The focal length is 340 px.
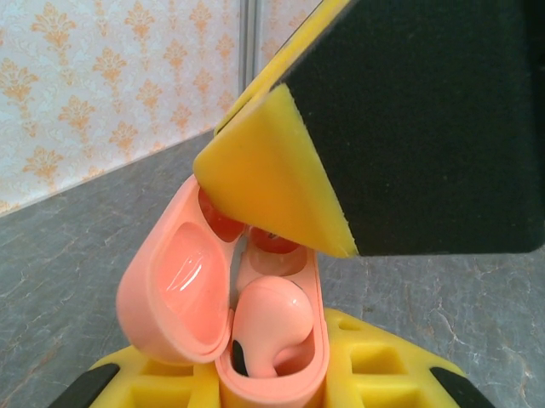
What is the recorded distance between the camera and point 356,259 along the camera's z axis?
0.440 metres

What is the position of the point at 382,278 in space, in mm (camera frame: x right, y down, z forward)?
(142, 92, 415)

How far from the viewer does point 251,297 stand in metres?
0.060

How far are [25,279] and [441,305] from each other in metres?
0.476

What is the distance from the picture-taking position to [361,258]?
442 millimetres

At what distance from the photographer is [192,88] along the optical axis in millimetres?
713

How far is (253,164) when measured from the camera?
0.206 ft

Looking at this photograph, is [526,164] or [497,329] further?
[497,329]

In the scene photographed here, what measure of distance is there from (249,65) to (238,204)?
793mm

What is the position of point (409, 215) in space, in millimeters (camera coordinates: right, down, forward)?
(24, 2, 58)

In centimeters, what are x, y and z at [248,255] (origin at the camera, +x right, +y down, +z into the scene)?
(-0.5, 1.3, 8.4)

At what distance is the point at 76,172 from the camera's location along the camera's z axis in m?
0.565

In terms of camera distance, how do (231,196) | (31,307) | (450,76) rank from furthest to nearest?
(31,307) > (231,196) > (450,76)

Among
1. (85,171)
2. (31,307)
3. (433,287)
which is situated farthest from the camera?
(85,171)

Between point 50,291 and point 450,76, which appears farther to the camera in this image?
point 50,291

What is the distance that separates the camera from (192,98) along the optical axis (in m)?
0.722

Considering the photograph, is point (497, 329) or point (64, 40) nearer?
point (497, 329)

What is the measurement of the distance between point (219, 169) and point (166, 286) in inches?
1.04

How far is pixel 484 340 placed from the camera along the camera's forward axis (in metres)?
0.352

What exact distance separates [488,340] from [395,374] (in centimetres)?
37.4

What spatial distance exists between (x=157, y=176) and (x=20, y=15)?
0.910ft

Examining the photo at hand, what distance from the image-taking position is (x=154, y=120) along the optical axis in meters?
0.662

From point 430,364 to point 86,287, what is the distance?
0.393 meters
